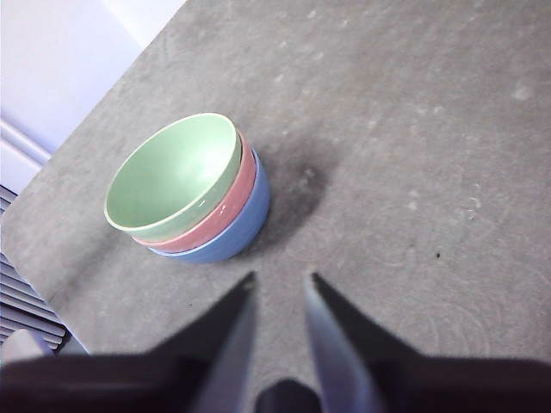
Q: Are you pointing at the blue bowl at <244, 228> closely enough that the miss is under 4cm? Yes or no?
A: no
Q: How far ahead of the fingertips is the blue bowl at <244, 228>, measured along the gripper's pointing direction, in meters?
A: approximately 0.218m
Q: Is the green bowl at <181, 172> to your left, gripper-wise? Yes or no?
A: yes
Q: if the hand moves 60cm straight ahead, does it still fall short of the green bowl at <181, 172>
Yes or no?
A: no
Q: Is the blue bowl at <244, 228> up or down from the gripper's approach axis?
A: down
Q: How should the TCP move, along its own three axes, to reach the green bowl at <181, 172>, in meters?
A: left by 0.117m, down by 0.056m and forward by 0.321m
